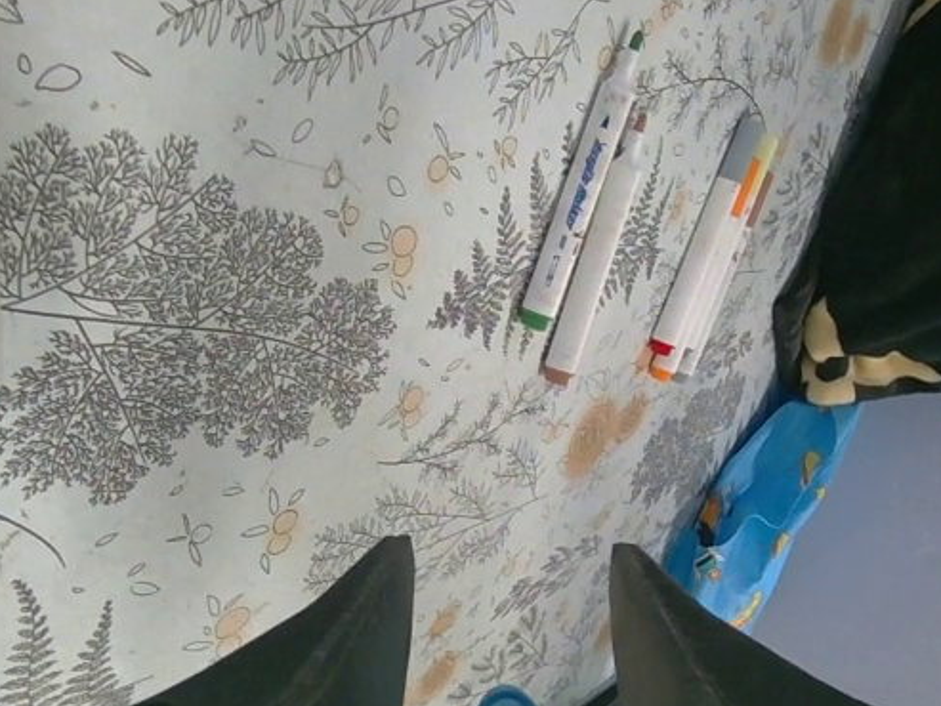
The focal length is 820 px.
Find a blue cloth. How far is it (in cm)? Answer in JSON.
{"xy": [728, 552], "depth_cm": 61.1}
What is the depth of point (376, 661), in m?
0.10
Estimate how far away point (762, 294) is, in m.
0.55
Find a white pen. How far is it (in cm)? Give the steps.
Location: (615, 98)
Edge pixels: (531, 326), (636, 33)
Size in pixels = √((636 − 531)² + (326 − 33)²) = 311 px
Physical size ≈ 11.2 cm
Depth = focal length × physical size / size in pixels = 820 × 11.2 / 311 = 29.5 cm
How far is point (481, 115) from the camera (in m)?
0.25
